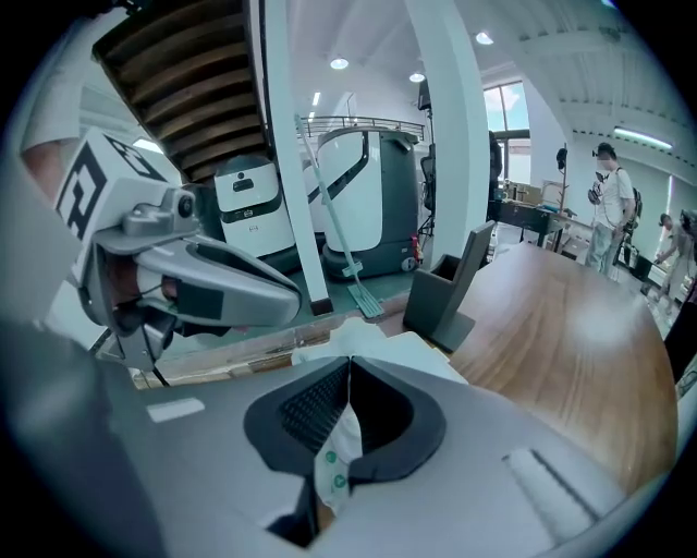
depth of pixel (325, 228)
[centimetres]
Maybe 125.7 centimetres.
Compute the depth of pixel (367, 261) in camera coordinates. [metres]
Roughly 1.137 metres from the viewpoint.
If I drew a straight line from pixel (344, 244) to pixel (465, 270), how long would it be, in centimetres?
It comes to 69.1 centimetres.
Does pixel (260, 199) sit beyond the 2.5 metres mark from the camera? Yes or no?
No.
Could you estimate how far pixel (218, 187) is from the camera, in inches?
It's roughly 39.6 inches from the lens.
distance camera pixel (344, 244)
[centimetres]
That's 81.0 centimetres.
